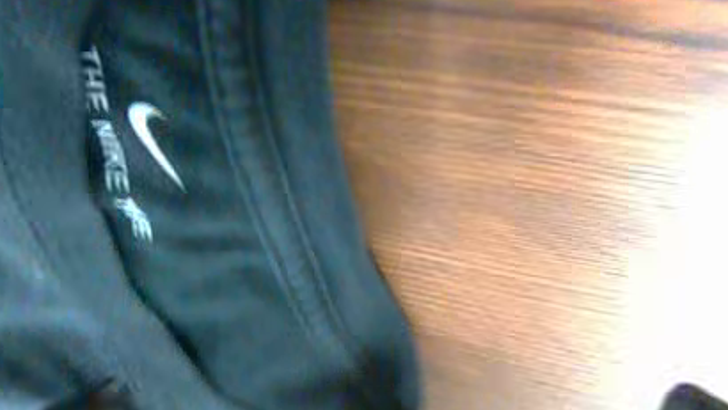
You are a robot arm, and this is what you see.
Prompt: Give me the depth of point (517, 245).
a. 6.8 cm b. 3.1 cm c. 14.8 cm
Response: c. 14.8 cm

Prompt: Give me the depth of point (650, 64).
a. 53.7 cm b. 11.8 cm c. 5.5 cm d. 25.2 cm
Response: b. 11.8 cm

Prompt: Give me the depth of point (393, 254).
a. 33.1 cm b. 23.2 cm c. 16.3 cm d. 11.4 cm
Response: c. 16.3 cm

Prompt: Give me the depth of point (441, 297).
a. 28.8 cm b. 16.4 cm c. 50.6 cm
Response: b. 16.4 cm

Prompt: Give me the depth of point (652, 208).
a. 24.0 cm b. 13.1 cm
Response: b. 13.1 cm

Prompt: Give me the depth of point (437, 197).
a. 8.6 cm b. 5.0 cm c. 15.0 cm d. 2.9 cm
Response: c. 15.0 cm

